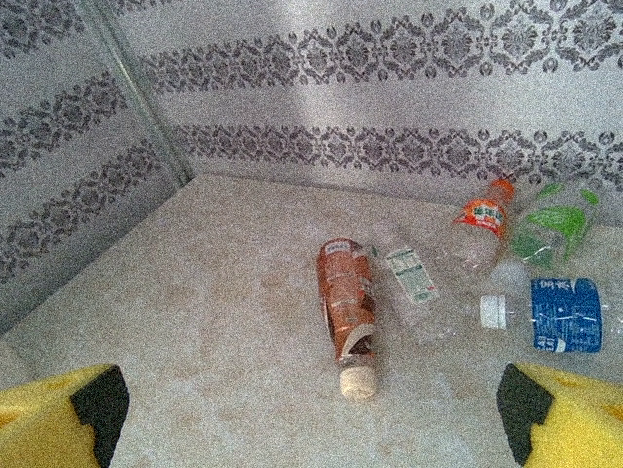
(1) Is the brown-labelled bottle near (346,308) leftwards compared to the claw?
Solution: no
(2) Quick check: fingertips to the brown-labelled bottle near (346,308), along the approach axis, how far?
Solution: about 23.7 centimeters
